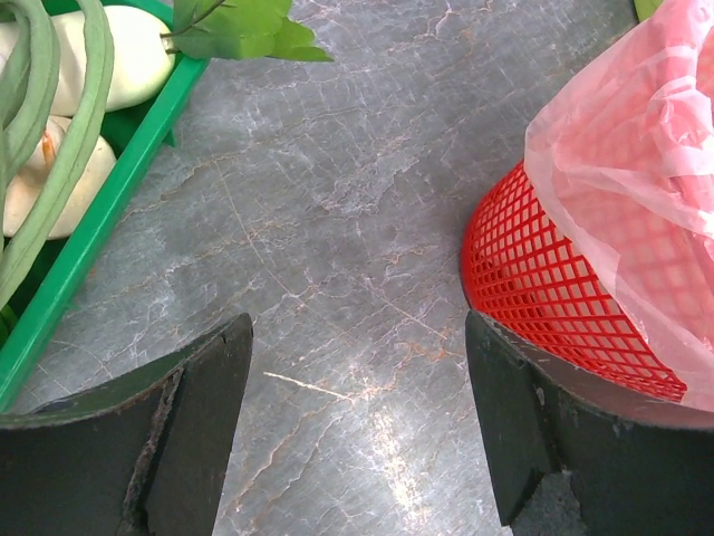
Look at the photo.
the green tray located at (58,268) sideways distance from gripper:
left 152mm
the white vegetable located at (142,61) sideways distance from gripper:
left 124mm
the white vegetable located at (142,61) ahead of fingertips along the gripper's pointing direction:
170mm
